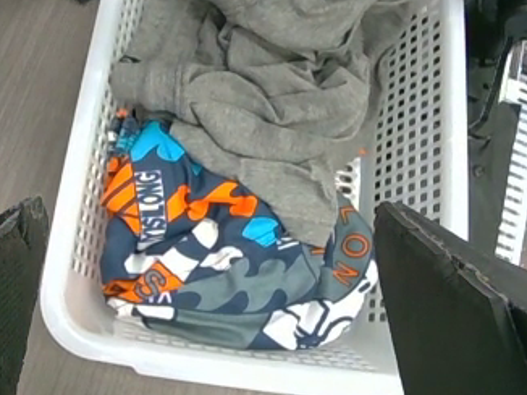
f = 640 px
> Tell me the gap between the fingertips and the white basket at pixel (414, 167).
(A) 353 millimetres
(B) 711 millimetres
(C) 175 millimetres
A
